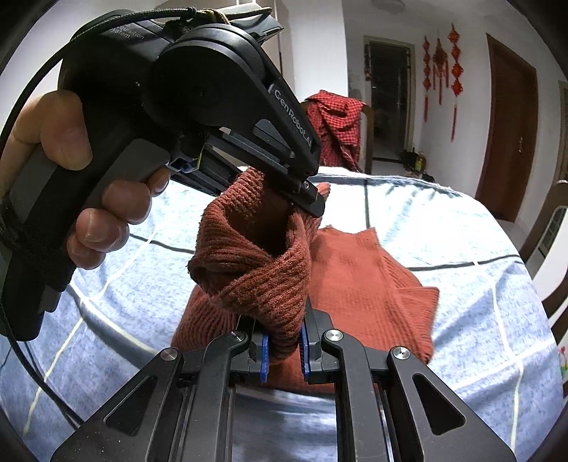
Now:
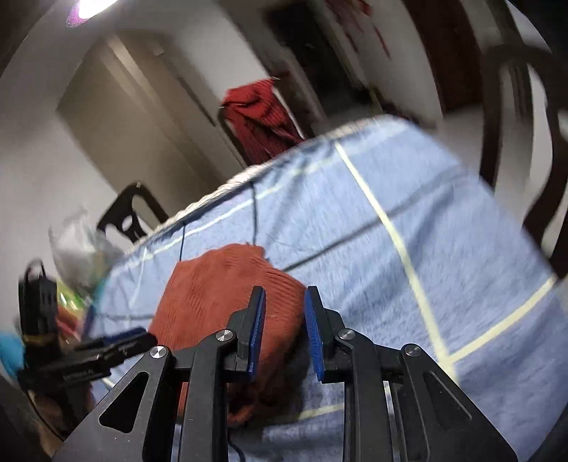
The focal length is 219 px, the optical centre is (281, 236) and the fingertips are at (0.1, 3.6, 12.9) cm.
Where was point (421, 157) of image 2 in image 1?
[495, 236]
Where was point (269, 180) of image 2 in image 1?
[384, 190]
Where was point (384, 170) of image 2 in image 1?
[473, 231]
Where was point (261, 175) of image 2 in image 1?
[376, 181]
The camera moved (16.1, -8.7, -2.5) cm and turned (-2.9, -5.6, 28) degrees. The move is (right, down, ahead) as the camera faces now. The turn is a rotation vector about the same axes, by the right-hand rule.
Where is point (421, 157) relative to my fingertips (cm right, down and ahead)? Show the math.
Match in image 1: (495, 236)
Lens distortion: too large to triangulate
Estimated depth ≈ 21.0 cm
Right of the camera ≈ 16.9 cm
Down from the camera ≈ -9.5 cm
Offset = (right, down, depth) − fingertips = (16.9, -9.5, 21.0) − (0.1, 3.6, 12.9) = (16.8, -13.1, 8.1) cm
Between the fingers? no
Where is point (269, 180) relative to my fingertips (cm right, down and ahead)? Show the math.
Match in image 1: (384, 190)
Lens distortion: too large to triangulate
Estimated depth ≈ 34.1 cm
Right of the camera ≈ -1.8 cm
Down from the camera ≈ -9.0 cm
Offset = (right, down, depth) − fingertips = (-1.8, -9.0, 34.1) − (0.1, 3.6, 12.9) = (-1.9, -12.6, 21.2) cm
Between the fingers? no
